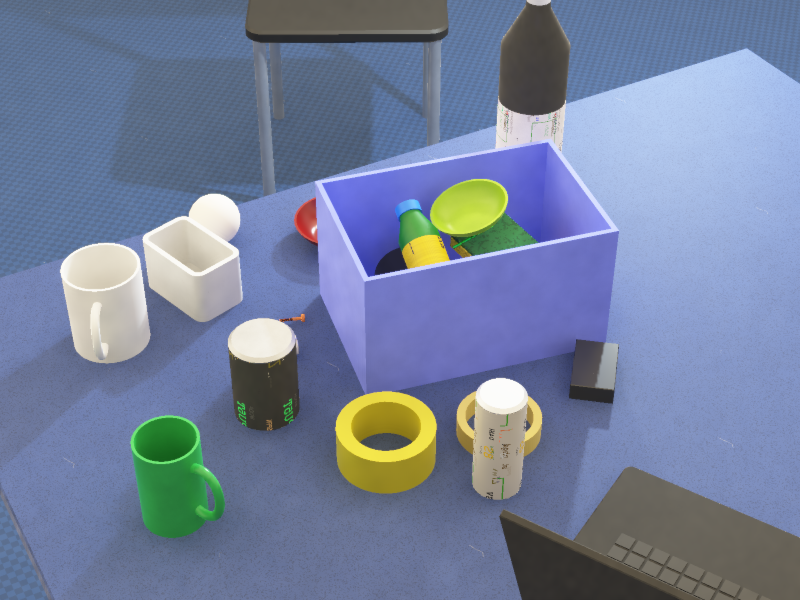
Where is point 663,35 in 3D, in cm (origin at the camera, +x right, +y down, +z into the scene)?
(73.2, -73.5, 401.1)

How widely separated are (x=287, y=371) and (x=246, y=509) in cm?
15.6

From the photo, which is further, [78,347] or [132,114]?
[132,114]

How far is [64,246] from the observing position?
3256mm

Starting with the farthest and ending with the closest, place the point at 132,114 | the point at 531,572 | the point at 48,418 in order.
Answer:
1. the point at 132,114
2. the point at 48,418
3. the point at 531,572

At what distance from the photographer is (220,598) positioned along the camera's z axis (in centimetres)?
143.5

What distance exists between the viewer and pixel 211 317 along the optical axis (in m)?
1.768

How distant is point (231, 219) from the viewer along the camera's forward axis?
6.077ft

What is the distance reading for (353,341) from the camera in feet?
5.481

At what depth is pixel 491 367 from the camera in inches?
66.78

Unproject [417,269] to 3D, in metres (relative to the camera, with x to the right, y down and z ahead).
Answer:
(0.019, -0.033, 1.571)

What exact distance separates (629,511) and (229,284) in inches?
22.40

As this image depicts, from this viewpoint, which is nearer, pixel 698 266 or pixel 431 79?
pixel 698 266

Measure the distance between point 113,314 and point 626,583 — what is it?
72.5cm

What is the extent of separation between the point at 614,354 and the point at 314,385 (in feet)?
1.155

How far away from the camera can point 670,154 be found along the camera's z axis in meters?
2.054

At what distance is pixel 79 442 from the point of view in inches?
63.18

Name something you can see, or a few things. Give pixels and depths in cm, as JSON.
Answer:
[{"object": "ball", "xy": [217, 215], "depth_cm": 184.2}, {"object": "can", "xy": [499, 438], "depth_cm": 147.4}]
